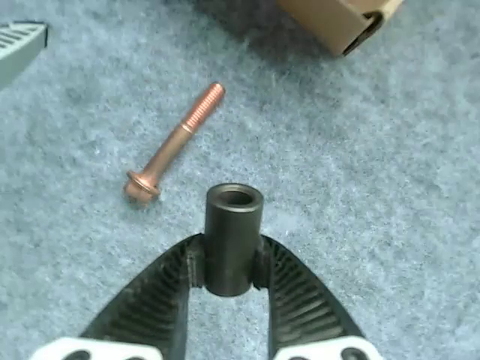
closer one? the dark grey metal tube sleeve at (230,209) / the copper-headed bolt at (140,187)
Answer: The dark grey metal tube sleeve sits closer.
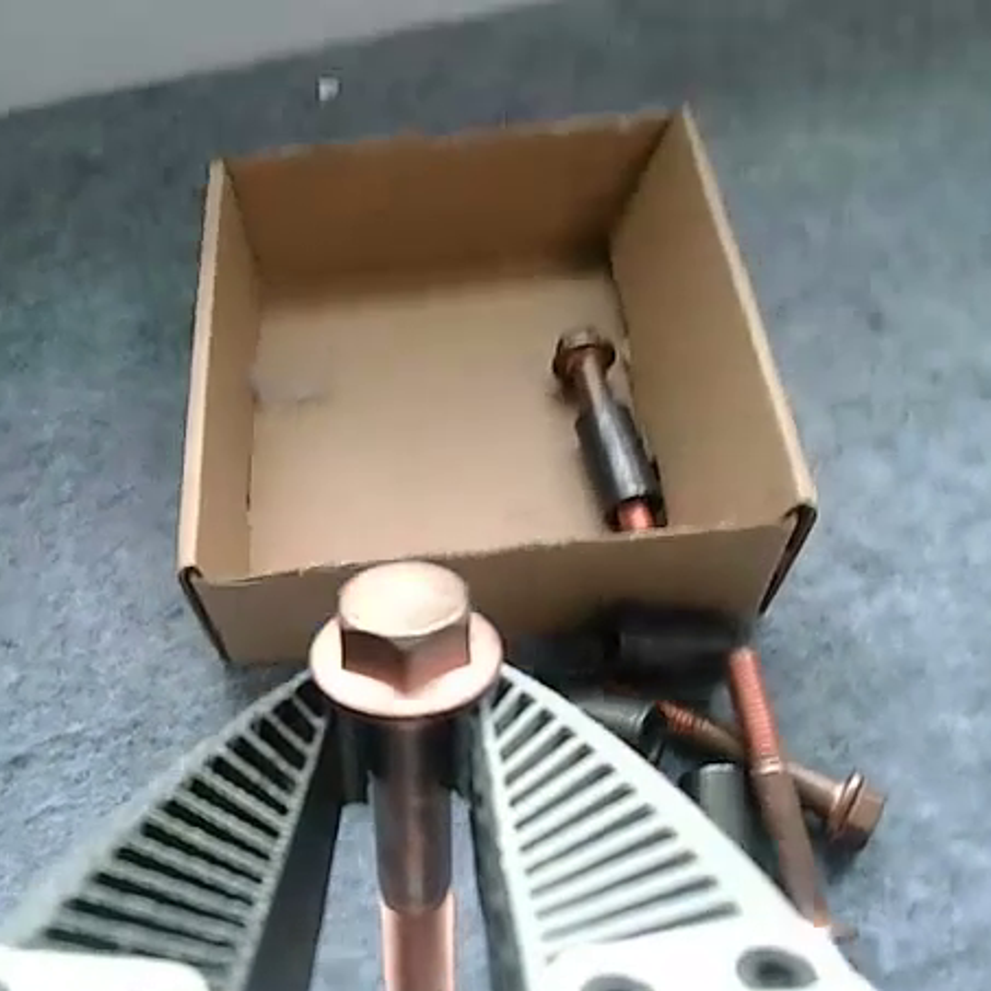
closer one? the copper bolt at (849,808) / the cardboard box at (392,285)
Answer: The copper bolt sits closer.
